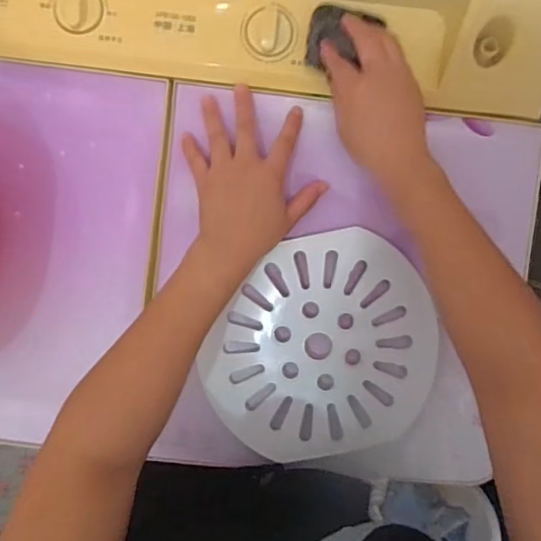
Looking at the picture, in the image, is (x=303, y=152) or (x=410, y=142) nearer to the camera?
(x=410, y=142)

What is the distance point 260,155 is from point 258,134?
0.022 meters

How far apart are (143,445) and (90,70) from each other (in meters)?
0.354

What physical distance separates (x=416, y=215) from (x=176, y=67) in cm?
27.0

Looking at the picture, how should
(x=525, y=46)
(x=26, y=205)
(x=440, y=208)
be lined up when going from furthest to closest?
(x=26, y=205), (x=525, y=46), (x=440, y=208)

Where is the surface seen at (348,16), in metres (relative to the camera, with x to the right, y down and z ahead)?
(0.070, -0.228, 0.488)

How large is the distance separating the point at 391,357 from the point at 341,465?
113 millimetres

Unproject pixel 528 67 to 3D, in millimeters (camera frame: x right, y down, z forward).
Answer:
(237, -186, 490)

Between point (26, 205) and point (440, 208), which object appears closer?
point (440, 208)

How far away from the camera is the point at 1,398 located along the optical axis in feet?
1.769

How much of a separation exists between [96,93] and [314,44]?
0.212 m

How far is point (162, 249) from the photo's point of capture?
52.6cm

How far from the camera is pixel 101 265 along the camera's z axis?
0.531 metres

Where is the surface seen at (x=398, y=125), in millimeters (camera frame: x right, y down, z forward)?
(106, -120, 446)

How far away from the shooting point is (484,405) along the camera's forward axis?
1.252 ft

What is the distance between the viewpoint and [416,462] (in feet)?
1.692

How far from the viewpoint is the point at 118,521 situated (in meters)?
0.344

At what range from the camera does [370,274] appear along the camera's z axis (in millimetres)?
515

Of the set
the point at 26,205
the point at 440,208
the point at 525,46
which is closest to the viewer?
the point at 440,208

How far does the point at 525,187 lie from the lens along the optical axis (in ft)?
1.674

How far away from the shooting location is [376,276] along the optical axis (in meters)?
0.516
